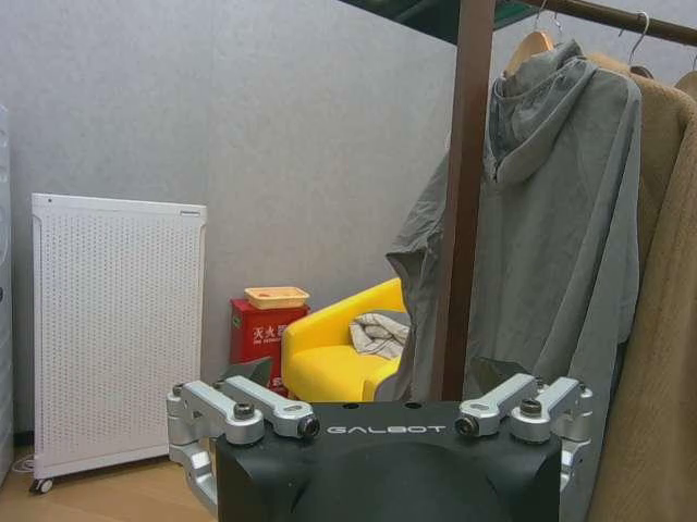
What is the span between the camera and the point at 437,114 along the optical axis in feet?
8.68

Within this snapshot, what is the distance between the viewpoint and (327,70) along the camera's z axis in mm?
2231

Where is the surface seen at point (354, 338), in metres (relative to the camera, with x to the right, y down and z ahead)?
(0.018, 0.346, 2.060)

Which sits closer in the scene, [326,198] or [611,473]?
[611,473]

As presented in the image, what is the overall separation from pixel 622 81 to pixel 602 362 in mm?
308

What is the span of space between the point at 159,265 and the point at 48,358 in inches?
18.25

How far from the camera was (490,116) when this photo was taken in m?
0.65

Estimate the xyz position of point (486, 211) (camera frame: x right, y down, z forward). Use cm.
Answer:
(20.3, -8.3, 64.1)

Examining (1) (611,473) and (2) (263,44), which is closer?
(1) (611,473)

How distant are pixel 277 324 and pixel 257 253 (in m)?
0.38

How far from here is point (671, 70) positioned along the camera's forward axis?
170.6cm

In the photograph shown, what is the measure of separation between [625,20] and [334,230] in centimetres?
180.3

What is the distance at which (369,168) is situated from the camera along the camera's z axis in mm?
2447

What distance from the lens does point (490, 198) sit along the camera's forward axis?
63.4cm

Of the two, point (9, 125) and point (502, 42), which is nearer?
point (9, 125)

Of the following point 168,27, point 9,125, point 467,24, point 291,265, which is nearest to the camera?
point 467,24

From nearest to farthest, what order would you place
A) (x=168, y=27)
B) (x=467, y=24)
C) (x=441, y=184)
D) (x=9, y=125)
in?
(x=467, y=24), (x=441, y=184), (x=9, y=125), (x=168, y=27)

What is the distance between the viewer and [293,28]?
2109mm

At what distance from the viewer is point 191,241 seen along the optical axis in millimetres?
1609

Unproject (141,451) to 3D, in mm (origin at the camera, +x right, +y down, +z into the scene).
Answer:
(-797, 704, 1613)

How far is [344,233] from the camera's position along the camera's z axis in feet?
7.92

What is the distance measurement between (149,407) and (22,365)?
22.22 inches

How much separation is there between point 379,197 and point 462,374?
1955 millimetres
